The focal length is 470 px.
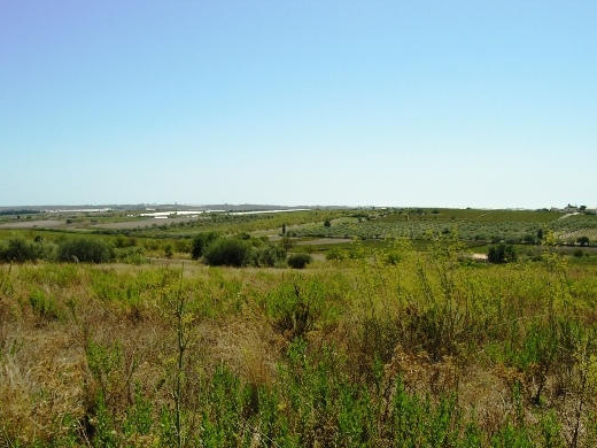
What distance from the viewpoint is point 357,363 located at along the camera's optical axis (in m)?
4.47

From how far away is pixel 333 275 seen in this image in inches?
339

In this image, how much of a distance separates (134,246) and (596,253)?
37.1 metres

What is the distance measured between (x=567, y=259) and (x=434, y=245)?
1493 mm

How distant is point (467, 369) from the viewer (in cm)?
441

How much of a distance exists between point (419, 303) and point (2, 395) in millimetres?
4007

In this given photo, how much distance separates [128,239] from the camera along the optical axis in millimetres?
47157

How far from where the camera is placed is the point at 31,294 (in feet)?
21.0

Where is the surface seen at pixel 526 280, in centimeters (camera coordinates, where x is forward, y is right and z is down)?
(679, 325, 83)

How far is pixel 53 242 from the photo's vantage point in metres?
30.4

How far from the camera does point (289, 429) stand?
2879mm

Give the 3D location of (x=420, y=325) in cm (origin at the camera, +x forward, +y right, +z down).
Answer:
(510, 132, 111)

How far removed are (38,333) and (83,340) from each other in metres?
0.76

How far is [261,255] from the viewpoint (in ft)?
101

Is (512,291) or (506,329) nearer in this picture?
(506,329)

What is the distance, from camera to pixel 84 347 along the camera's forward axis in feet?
15.1

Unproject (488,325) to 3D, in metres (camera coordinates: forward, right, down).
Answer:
(5.53, 2.22, 1.20)

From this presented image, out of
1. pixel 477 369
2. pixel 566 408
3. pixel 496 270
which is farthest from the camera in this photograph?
pixel 496 270

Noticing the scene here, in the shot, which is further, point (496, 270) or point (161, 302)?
point (496, 270)

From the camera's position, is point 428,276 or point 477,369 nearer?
point 477,369

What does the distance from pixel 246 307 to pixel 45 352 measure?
9.50 ft

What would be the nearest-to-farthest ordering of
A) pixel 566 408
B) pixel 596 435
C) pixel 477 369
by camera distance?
pixel 596 435 → pixel 566 408 → pixel 477 369

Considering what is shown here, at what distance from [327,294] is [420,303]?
1.67 metres
